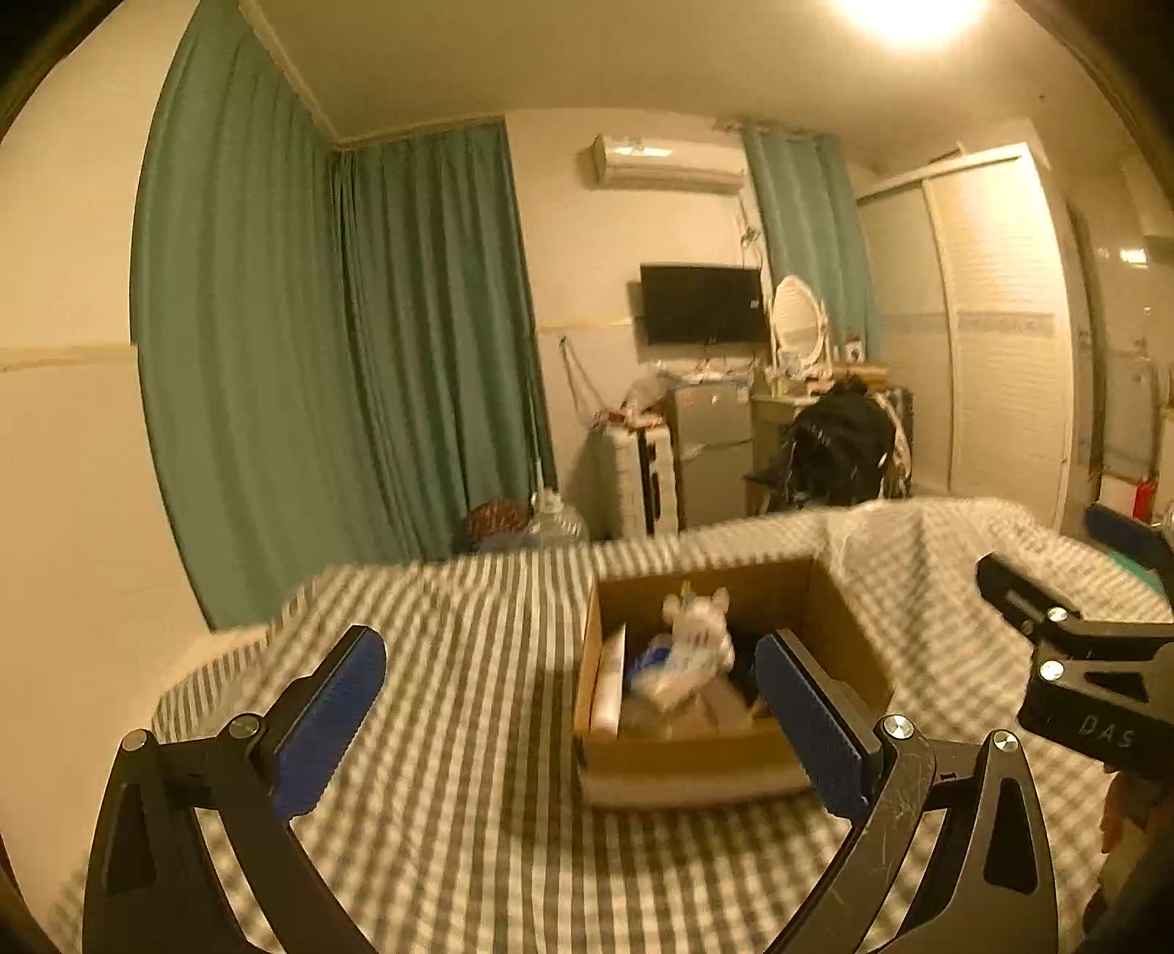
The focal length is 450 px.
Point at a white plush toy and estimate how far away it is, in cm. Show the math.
Pixel: (695, 617)
Endpoints: (671, 630), (726, 625)
Size in pixels = √((726 - 671)² + (630 - 625)²) = 55 px
Actual size ≈ 4.4 cm
Depth = focal length × actual size / size in pixels = 450 × 4.4 / 55 = 36.0 cm
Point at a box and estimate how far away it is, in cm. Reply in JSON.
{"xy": [780, 594], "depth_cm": 38.9}
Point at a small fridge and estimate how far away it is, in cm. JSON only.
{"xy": [706, 415], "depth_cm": 194.8}
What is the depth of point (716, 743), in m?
0.23
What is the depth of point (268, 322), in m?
1.08
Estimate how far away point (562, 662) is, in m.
0.42
